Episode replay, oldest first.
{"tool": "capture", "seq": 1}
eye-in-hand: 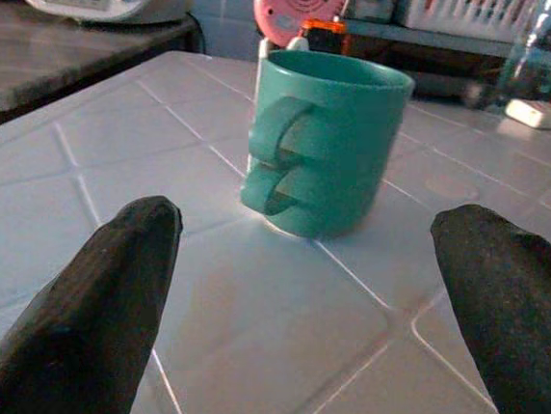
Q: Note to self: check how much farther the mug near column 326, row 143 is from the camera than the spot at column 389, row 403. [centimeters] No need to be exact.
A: approximately 4 cm
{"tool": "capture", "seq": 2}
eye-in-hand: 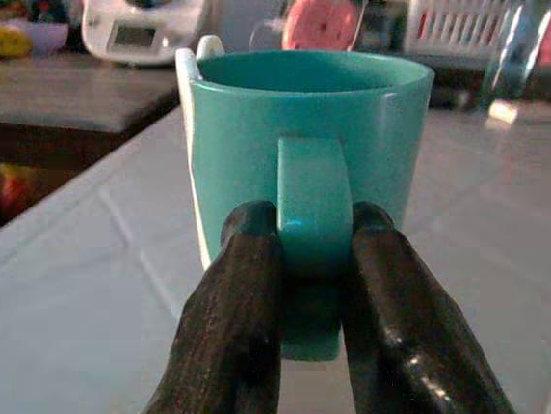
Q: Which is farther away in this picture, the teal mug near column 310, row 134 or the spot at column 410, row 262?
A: the teal mug near column 310, row 134
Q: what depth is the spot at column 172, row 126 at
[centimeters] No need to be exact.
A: approximately 50 cm
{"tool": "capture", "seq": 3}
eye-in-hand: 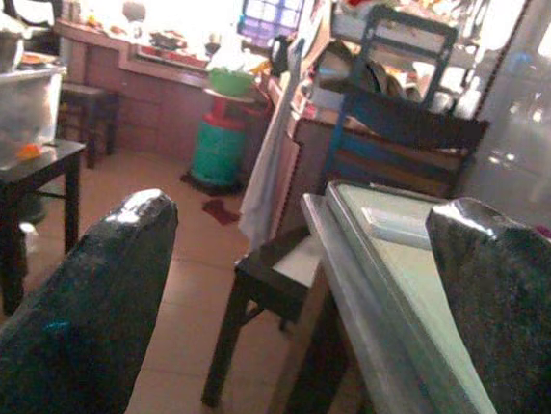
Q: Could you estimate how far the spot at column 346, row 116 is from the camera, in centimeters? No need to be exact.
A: approximately 109 cm
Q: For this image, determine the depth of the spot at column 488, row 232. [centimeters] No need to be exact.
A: approximately 8 cm
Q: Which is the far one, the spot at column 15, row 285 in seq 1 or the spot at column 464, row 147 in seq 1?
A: the spot at column 464, row 147 in seq 1
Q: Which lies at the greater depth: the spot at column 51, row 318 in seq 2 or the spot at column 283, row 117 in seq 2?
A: the spot at column 51, row 318 in seq 2
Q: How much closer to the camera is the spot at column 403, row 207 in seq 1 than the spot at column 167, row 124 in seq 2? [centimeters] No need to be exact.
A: 23 cm
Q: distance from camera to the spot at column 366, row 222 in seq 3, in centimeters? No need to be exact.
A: approximately 39 cm
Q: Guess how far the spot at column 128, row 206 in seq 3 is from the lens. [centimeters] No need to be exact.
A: approximately 9 cm
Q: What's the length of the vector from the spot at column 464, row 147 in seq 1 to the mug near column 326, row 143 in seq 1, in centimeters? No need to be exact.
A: approximately 28 cm
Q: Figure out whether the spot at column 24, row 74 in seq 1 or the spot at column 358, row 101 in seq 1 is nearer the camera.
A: the spot at column 358, row 101 in seq 1
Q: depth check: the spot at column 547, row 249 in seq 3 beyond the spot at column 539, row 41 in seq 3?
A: no
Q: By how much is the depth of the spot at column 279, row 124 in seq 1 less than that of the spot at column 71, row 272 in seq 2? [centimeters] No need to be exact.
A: 6 cm
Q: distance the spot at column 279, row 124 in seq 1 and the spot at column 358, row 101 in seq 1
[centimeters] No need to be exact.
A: approximately 4 cm
